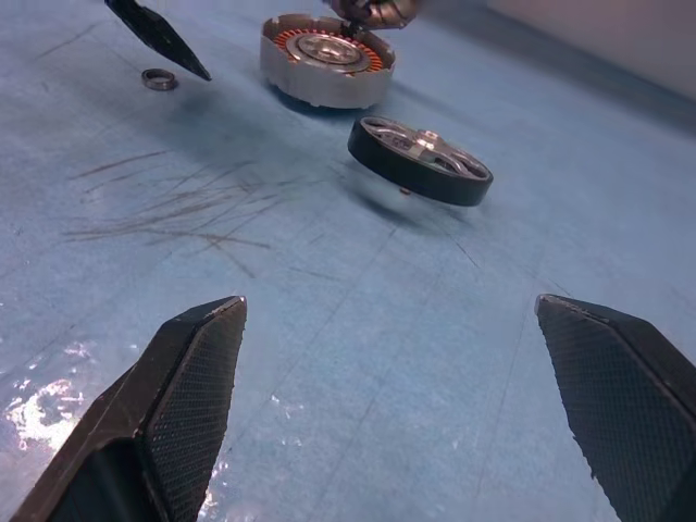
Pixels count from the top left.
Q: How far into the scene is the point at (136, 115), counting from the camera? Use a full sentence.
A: From the viewpoint of this photo, the point at (136, 115) is 9.6 in away.
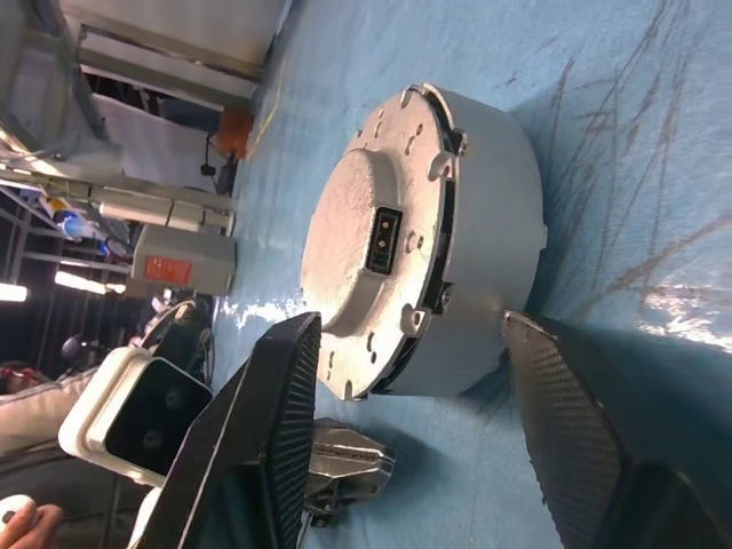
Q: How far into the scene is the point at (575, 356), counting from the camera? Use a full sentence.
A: From the viewpoint of this photo, the point at (575, 356) is 3.1 in away.
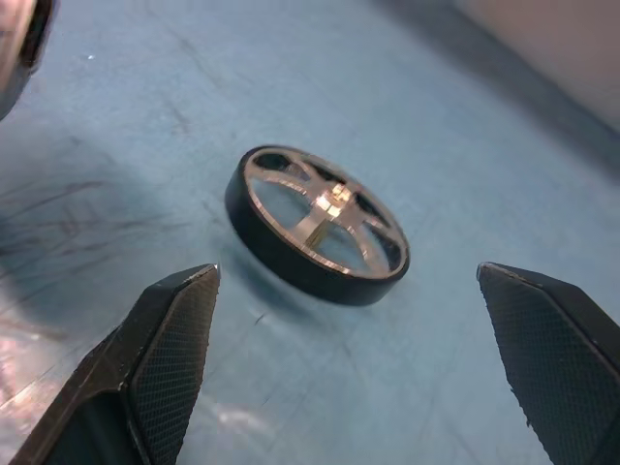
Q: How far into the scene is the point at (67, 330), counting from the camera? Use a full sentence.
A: From the viewpoint of this photo, the point at (67, 330) is 5.0 in away.
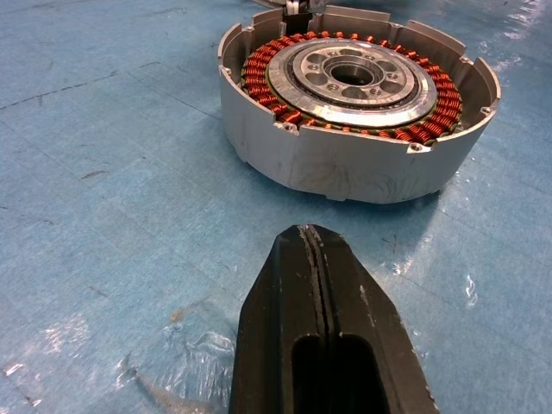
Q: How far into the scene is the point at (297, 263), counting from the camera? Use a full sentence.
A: From the viewpoint of this photo, the point at (297, 263) is 3.0 in away.
